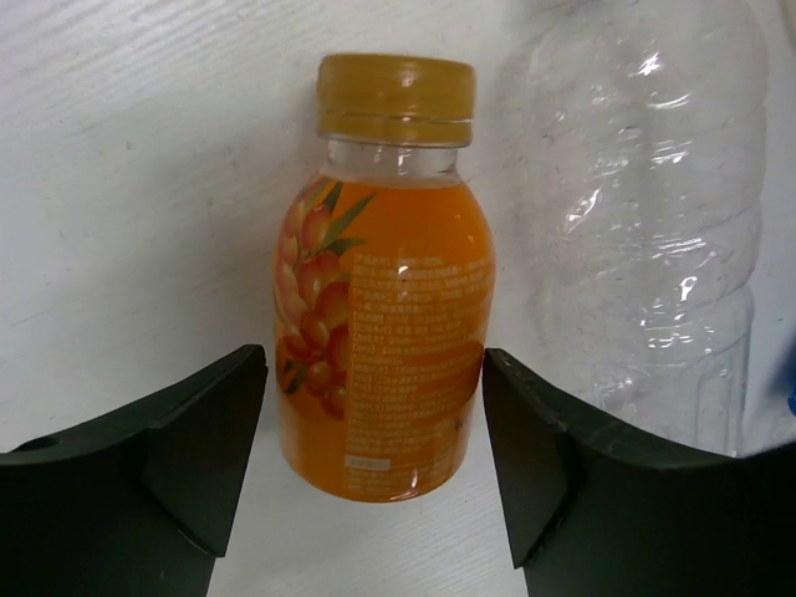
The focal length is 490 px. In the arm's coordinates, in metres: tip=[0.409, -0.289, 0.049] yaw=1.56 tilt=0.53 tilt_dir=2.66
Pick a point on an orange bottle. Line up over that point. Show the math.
Orange bottle: pixel (386, 311)
Spot straight below the gripper: (371, 358)
Offset right in the image ≈ -0.001 m
Offset up in the image ≈ 0.027 m
Image right, in the arm's axes = (cos(yaw), sin(yaw)) = (cos(1.56), sin(1.56)) = (0.011, 1.000)
Image up, in the arm's axes = (-sin(yaw), cos(yaw)) = (-1.000, 0.011)
Move = offset right × image right + offset up × image up = -0.001 × (0.011, 1.000) + 0.027 × (-1.000, 0.011) = (-0.027, -0.001) m
New position = tip + move = (0.409, -0.289) + (-0.027, -0.001) = (0.382, -0.290) m
Distance to move = √((-0.027)² + (-0.001)²) = 0.027 m
Lined up before the move (within 0.02 m)? 0.027 ≥ 0.02, so no
